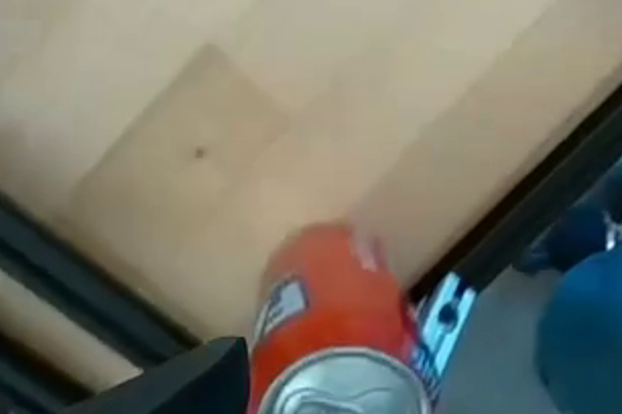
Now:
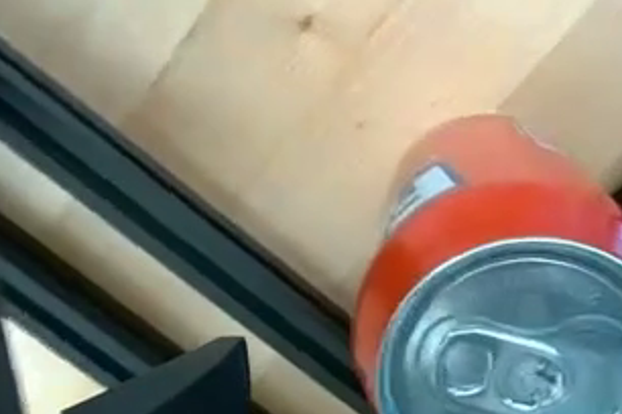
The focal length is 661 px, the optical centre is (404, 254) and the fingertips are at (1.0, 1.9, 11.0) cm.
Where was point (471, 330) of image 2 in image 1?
[313, 398]
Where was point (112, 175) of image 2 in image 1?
[40, 258]
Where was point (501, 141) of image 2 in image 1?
[337, 262]
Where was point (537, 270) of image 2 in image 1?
[352, 365]
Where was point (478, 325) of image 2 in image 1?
[317, 395]
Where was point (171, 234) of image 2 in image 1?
[88, 303]
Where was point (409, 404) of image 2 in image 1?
out of view
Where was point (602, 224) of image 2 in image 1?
[389, 337]
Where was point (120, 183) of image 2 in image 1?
[47, 265]
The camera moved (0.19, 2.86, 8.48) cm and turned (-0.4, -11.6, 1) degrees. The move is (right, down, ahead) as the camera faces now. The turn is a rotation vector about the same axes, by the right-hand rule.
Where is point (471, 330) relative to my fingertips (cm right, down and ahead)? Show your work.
Same point in image 1: (313, 398)
Lens distortion: small
Corrected for the turn = (313, 398) rotated by (0.4, 11.6, -1) degrees = (450, 393)
Disparity in y = 393 − 330 = 63 px
Pixels from centre = 393 − 254 = 139 px
Depth = (focal length × move down − pixels from centre × move ahead) / disparity = (661 × 2.86 − 139 × 8.48) / 63 = (1890.46 − 1178.72) / 63 = 711.74 / 63 = 11.3 cm
Right of the camera = (x − centre x) × depth / focal length = (471 − 404) × 11.3 / 661 = 1.1 cm
Down from the camera = (y − centre y) × depth / focal length = (330 − 254) × 11.3 / 661 = 1.3 cm
Offset = (right, down, depth) − fingertips = (1.1, 1.3, 11.3) − (1.0, 1.9, 11.0) = (0.1, -0.6, 0.3) cm
If I closed now, would that point be between the fingertips? maybe
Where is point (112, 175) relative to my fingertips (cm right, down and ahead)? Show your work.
Same point in image 1: (40, 258)
Lens distortion: small
Corrected for the turn = (40, 258) rotated by (0.4, 11.6, -1) degrees = (199, 258)
Disparity in x = 199 − 112 = 87 px
Pixels from centre = 199 − 404 = -205 px
Depth = (focal length × move right − pixels from centre × move ahead) / disparity = (661 × 0.19 − (-205) × 8.48) / 87 = (125.59 − (-1738.4)) / 87 = 1863.99 / 87 = 21.4 cm
Right of the camera = (x − centre x) × depth / focal length = (112 − 404) × 21.4 / 661 = -9.5 cm
Down from the camera = (y − centre y) × depth / focal length = (175 − 254) × 21.4 / 661 = -2.6 cm
Offset = (right, down, depth) − fingertips = (-9.5, -2.6, 21.4) − (1.0, 1.9, 11.0) = (-10.5, -4.5, 10.4) cm
If I closed now, would that point be between the fingertips? no
